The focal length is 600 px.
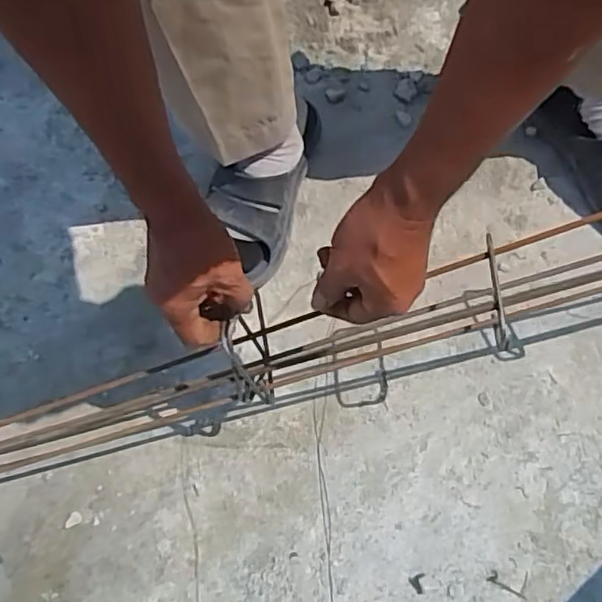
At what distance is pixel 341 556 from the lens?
2.236ft

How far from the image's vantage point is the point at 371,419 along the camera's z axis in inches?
29.25

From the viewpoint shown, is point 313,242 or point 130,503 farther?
point 313,242

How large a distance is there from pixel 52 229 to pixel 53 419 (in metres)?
0.264

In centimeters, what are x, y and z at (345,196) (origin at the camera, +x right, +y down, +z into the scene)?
(6.8, -14.1, 85.9)

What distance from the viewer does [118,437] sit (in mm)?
769

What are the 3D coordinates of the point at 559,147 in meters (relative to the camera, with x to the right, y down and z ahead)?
(0.369, -0.213, 0.841)

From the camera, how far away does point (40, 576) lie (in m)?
0.705

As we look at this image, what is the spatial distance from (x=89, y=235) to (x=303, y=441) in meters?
0.408

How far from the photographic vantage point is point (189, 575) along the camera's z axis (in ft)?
2.266

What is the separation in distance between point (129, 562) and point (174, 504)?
0.083 m

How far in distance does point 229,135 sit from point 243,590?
1.731ft

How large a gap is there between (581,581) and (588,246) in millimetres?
438

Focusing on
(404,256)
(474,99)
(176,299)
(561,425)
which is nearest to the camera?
(474,99)

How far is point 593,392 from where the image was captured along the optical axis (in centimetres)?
73.2

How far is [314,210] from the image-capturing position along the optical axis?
0.855 m

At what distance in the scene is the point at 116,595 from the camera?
68.7 cm

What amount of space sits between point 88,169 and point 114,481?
43.8 centimetres

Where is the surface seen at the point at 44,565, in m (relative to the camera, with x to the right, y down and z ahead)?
(-0.300, 0.316, 0.709)

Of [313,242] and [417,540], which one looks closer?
[417,540]

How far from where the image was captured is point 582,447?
703mm

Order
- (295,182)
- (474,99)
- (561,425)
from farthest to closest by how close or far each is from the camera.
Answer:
(295,182) → (561,425) → (474,99)

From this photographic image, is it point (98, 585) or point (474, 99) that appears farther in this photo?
point (98, 585)
